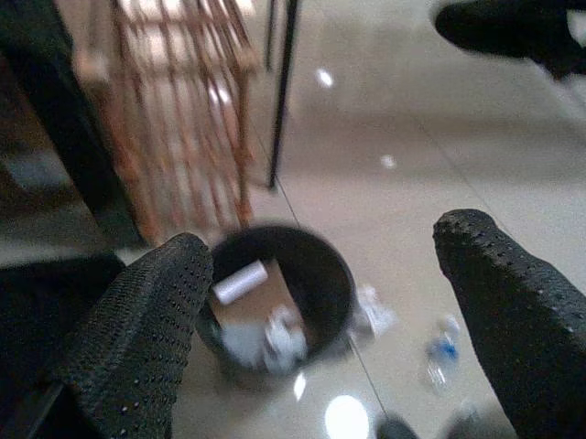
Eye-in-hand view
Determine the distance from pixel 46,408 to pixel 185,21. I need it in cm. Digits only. 56.7
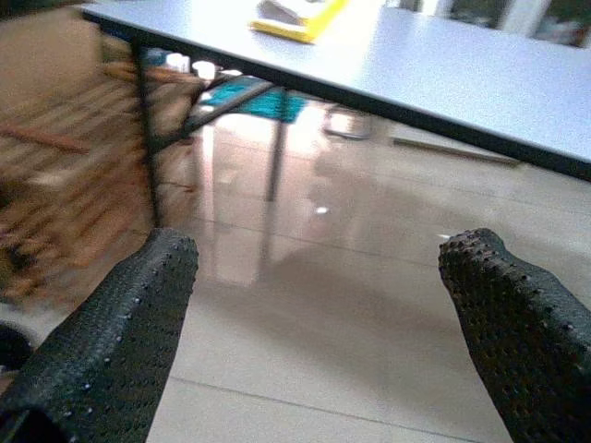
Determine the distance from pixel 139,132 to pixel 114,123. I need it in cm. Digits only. 10.0
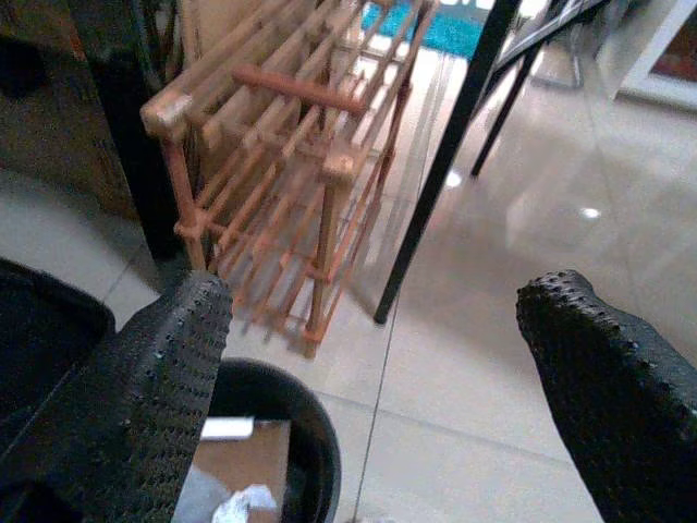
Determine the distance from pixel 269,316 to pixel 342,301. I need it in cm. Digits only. 14.2
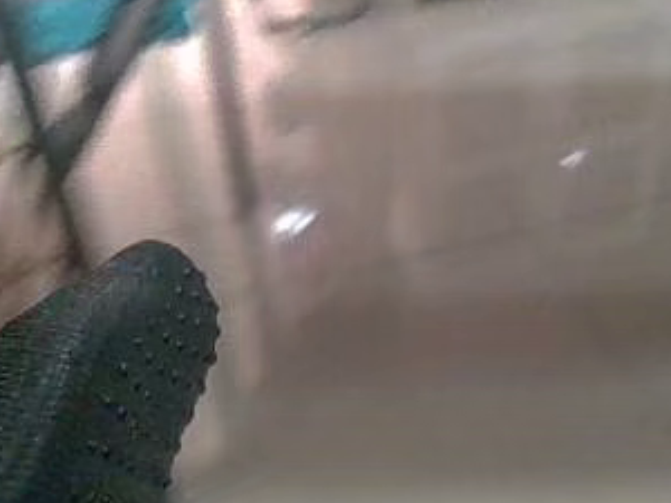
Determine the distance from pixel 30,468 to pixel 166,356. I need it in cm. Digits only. 2.9
